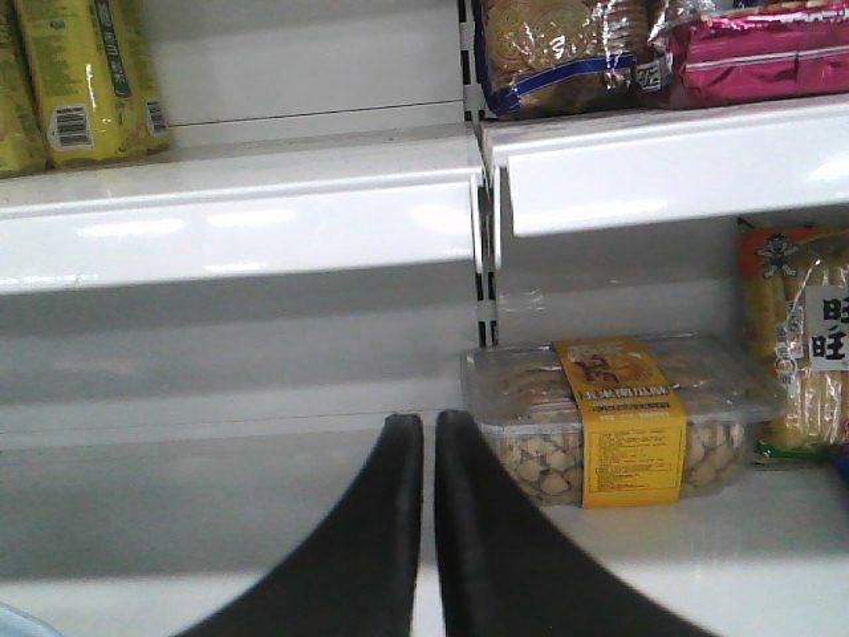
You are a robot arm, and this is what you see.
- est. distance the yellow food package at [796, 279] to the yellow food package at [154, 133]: 21.4 inches
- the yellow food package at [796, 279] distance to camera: 21.4 inches
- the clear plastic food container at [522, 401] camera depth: 20.3 inches
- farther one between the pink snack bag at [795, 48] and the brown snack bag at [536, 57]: The brown snack bag
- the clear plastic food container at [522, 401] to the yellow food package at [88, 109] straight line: 15.1 inches
